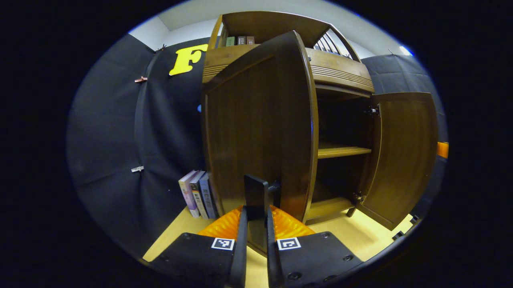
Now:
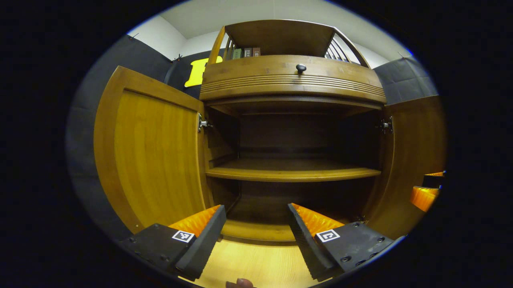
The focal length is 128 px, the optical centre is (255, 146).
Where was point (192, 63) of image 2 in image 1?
[177, 52]
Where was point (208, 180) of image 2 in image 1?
[214, 167]
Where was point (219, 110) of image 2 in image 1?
[218, 93]
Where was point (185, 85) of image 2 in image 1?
[169, 73]
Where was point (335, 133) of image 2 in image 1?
[323, 117]
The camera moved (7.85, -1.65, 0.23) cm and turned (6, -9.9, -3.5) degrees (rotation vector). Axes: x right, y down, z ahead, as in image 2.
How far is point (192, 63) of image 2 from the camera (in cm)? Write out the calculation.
Match in image 1: (177, 52)
Lens distortion: too large to triangulate
Depth by eye ≈ 74.4 cm
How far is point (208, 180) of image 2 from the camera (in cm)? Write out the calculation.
Match in image 1: (214, 167)
Lens distortion: too large to triangulate
Depth by eye ≈ 34.2 cm
